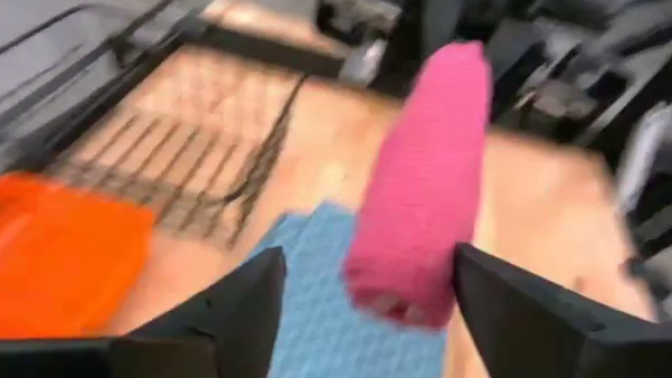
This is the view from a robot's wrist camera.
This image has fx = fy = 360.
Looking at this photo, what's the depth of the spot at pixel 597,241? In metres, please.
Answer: 0.474 metres
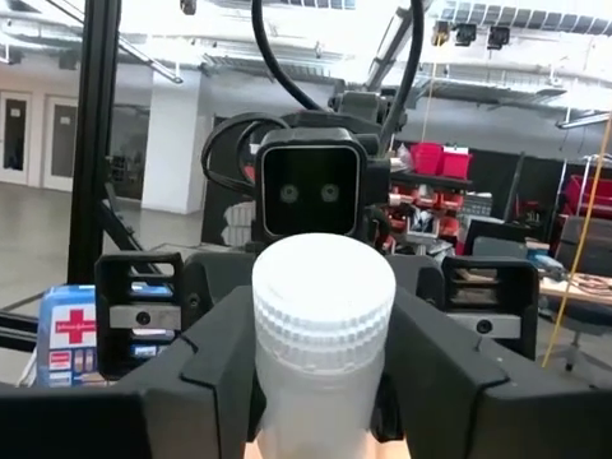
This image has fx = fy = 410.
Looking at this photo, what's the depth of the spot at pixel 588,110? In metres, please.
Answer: 4.659 metres
